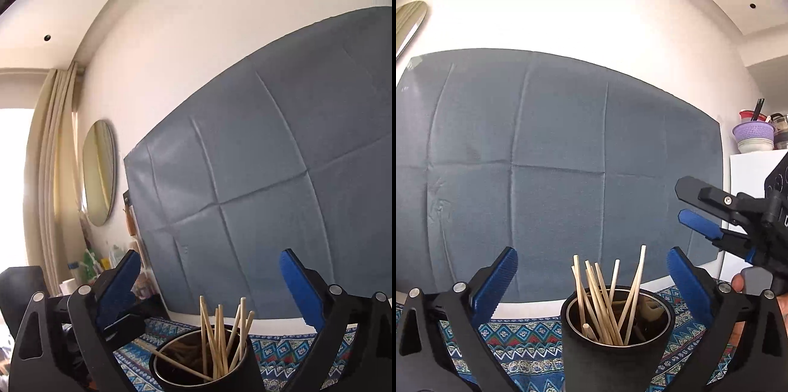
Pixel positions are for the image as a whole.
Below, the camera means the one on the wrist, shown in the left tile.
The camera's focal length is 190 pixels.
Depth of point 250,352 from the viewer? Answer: 117 mm
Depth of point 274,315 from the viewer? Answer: 340 mm
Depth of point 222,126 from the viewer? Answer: 399 mm
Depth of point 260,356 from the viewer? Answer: 238 mm
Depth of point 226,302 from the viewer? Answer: 426 mm
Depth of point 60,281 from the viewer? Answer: 761 mm
